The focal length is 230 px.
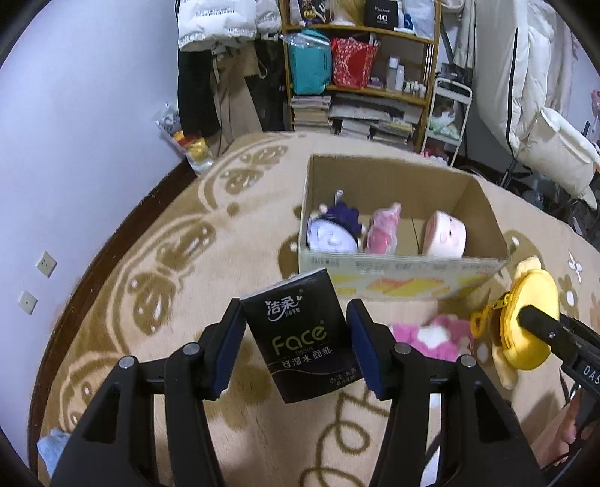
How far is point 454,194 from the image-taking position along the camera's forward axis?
284mm

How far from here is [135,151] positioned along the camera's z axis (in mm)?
857

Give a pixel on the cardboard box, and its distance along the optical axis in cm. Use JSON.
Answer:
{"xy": [398, 272], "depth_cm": 20.9}

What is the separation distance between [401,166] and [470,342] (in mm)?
235

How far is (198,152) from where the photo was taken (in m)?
1.05

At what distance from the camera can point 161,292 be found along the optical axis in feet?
0.97

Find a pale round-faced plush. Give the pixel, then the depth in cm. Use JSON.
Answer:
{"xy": [444, 234], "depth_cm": 26.1}

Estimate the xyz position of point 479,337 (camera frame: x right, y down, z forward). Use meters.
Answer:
(0.255, 0.130, 0.228)

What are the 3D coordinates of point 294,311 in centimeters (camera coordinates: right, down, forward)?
(-0.1, 3.2, 10.7)

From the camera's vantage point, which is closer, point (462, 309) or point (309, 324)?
point (309, 324)

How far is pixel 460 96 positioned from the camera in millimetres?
668

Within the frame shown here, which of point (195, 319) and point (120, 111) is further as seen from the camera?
point (120, 111)

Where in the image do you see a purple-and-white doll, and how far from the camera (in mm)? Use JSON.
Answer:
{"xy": [332, 230], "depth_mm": 266}

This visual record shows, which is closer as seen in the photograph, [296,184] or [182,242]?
[182,242]

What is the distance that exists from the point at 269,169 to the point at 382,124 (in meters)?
0.84

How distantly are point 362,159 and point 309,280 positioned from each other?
0.706 ft

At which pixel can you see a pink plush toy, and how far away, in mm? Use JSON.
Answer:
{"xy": [431, 337], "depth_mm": 210}

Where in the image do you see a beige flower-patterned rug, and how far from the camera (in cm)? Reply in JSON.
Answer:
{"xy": [188, 262], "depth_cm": 32.3}

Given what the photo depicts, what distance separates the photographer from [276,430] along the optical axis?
187mm

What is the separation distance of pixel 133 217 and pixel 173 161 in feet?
1.29

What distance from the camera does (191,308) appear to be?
27.9cm

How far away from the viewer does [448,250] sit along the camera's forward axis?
0.846ft
